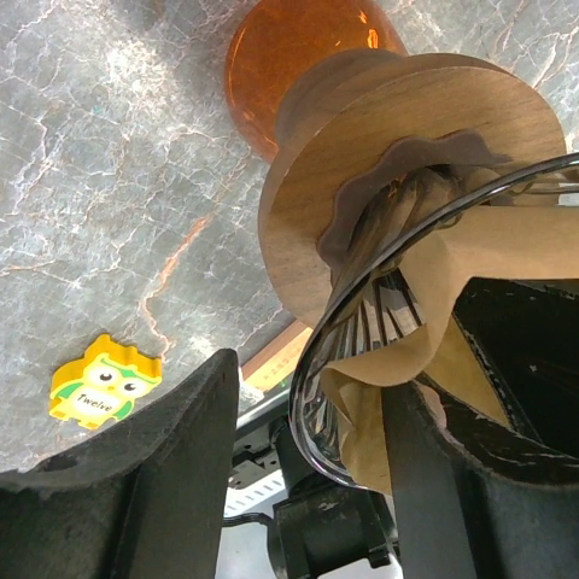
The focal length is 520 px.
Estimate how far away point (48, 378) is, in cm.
35.3
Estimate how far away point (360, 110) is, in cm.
13.2
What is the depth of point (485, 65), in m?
0.138
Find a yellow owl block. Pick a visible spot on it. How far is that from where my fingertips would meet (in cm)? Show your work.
Where the fingertips would meet: pixel (307, 356), depth ~ 14.9 cm
Yellow owl block: pixel (112, 376), depth ~ 34.3 cm
Forward = object depth - fingertip depth = 34.3 - 14.9 = 19.4 cm
Right of the fingertips ~ -13.1 cm
Down from the fingertips ~ 3.8 cm
Straight-line distance = sqrt(forward**2 + right**2 + down**2) = sqrt(19.4**2 + (-13.1)**2 + 3.8**2) = 23.7 cm
